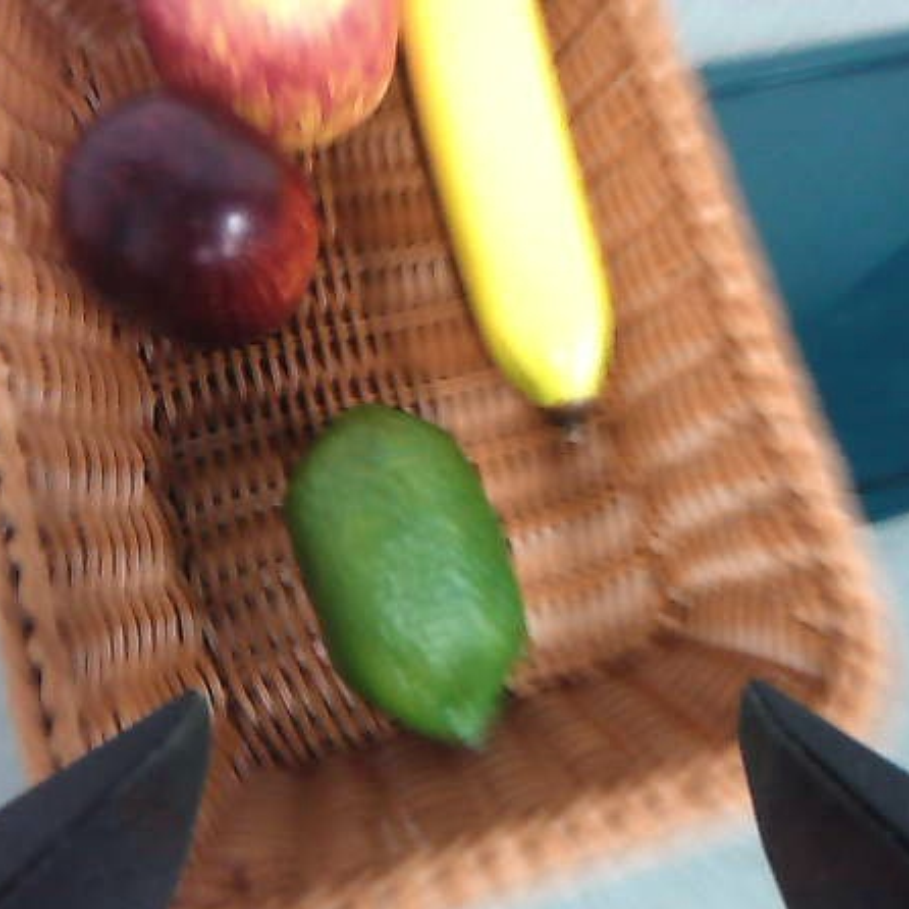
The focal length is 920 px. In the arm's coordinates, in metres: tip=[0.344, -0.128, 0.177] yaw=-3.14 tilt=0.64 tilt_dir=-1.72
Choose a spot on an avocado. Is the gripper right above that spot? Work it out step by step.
Avocado: at (406, 577)
Going straight down, the gripper lands at: (438, 730)
Offset right in the image ≈ -0.009 m
Offset up in the image ≈ 0.034 m
Image right, in the arm's axes = (cos(yaw), sin(yaw)) = (cos(-3.14), sin(-3.14)) = (-1.000, -0.002)
Image up, in the arm's axes = (-sin(yaw), cos(yaw)) = (0.002, -1.000)
Move = offset right * image right + offset up * image up = -0.009 * (-1.000, -0.002) + 0.034 * (0.002, -1.000) = (0.009, -0.034) m
Target = tip + move = (0.344, -0.128) + (0.009, -0.034) = (0.353, -0.162) m
Distance to move = sqrt(0.009^2 + (-0.034)^2) = 0.035 m
Lined up (within 0.02 m)? 0.035 >= 0.02, so no
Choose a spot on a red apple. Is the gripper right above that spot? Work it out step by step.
Red apple: at (270, 49)
Going straight down, the gripper lands at: (438, 730)
Offset right in the image ≈ -0.045 m
Offset up in the image ≈ 0.163 m
Image right, in the arm's axes = (cos(yaw), sin(yaw)) = (cos(-3.14), sin(-3.14)) = (-1.000, -0.002)
Image up, in the arm's axes = (-sin(yaw), cos(yaw)) = (0.002, -1.000)
Move = offset right * image right + offset up * image up = -0.045 * (-1.000, -0.002) + 0.163 * (0.002, -1.000) = (0.045, -0.163) m
Target = tip + move = (0.344, -0.128) + (0.045, -0.163) = (0.389, -0.291) m
Distance to move = sqrt(0.045^2 + (-0.163)^2) = 0.169 m
Lined up (within 0.02 m)? 0.169 >= 0.02, so no
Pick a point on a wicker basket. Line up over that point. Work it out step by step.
Wicker basket: at (17, 512)
Going straight down, the gripper lands at: (438, 730)
Offset right in the image ≈ -0.095 m
Offset up in the image ≈ 0.047 m
Image right, in the arm's axes = (cos(yaw), sin(yaw)) = (cos(-3.14), sin(-3.14)) = (-1.000, -0.002)
Image up, in the arm's axes = (-sin(yaw), cos(yaw)) = (0.002, -1.000)
Move = offset right * image right + offset up * image up = -0.095 * (-1.000, -0.002) + 0.047 * (0.002, -1.000) = (0.095, -0.047) m
Target = tip + move = (0.344, -0.128) + (0.095, -0.047) = (0.439, -0.175) m
Distance to move = sqrt(0.095^2 + (-0.047)^2) = 0.106 m
Lined up already (within 0.02 m)? 0.106 >= 0.02, so no
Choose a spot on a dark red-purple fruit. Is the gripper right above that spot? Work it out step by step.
Dark red-purple fruit: at (188, 215)
Going straight down, the gripper lands at: (438, 730)
Offset right in the image ≈ -0.061 m
Offset up in the image ≈ 0.117 m
Image right, in the arm's axes = (cos(yaw), sin(yaw)) = (cos(-3.14), sin(-3.14)) = (-1.000, -0.002)
Image up, in the arm's axes = (-sin(yaw), cos(yaw)) = (0.002, -1.000)
Move = offset right * image right + offset up * image up = -0.061 * (-1.000, -0.002) + 0.117 * (0.002, -1.000) = (0.061, -0.117) m
Target = tip + move = (0.344, -0.128) + (0.061, -0.117) = (0.405, -0.245) m
Distance to move = sqrt(0.061^2 + (-0.117)^2) = 0.132 m
Lined up (within 0.02 m)? 0.132 >= 0.02, so no
